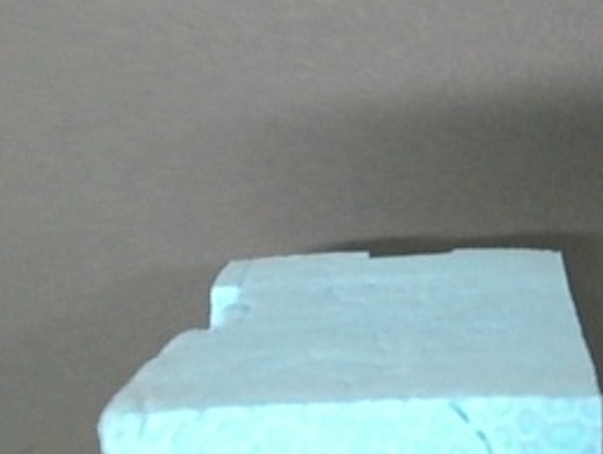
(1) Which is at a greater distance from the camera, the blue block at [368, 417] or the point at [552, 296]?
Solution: The point at [552, 296].
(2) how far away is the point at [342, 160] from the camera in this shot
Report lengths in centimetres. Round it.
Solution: 19 centimetres.
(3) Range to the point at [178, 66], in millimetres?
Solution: 194 millimetres.
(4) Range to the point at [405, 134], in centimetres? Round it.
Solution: 19 centimetres.
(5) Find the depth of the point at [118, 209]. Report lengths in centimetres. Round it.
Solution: 20 centimetres.
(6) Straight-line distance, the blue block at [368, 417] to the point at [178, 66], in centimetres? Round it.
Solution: 11 centimetres.
